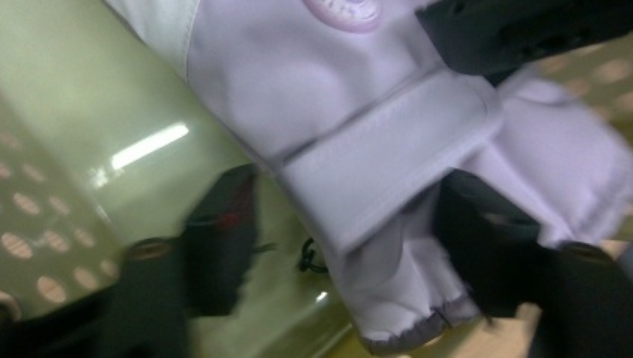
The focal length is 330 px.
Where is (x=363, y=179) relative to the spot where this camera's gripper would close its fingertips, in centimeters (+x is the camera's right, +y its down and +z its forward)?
(0.2, -0.7, -3.5)

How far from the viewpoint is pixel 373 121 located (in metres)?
0.082

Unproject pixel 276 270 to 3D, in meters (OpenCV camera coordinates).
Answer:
(-0.018, 0.040, 0.143)

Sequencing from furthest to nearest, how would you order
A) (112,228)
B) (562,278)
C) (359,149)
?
1. (112,228)
2. (359,149)
3. (562,278)

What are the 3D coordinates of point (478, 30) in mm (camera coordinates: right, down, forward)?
(34, -31, 67)

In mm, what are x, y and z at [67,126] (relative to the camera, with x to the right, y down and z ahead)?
(-106, -23, 137)

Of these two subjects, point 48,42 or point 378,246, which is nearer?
point 378,246

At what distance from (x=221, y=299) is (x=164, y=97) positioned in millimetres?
113

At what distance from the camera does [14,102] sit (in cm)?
13.4

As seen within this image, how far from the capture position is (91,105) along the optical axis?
14.0 cm

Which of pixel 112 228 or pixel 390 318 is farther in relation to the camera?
pixel 112 228

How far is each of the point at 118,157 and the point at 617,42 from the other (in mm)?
200

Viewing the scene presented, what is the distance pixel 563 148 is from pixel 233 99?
0.095 meters

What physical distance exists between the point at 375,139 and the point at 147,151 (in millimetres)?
107

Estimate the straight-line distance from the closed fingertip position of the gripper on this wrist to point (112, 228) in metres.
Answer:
0.097

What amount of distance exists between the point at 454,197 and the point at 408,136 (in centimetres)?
1.9

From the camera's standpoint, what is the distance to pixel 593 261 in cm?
6.1

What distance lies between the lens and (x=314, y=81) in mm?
84

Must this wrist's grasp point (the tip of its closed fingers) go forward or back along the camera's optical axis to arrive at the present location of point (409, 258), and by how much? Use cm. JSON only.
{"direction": "back", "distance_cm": 1.9}

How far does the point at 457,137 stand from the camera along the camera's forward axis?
0.083 metres

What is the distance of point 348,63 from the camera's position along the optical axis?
3.30 inches

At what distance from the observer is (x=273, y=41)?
0.268 ft

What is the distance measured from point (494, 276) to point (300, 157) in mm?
48

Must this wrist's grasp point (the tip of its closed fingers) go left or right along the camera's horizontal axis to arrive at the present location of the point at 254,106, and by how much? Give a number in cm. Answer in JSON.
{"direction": "left", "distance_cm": 2.6}

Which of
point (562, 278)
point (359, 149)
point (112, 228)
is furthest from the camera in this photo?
point (112, 228)

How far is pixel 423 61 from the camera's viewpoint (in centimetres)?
8.8

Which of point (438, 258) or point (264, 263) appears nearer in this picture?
point (438, 258)
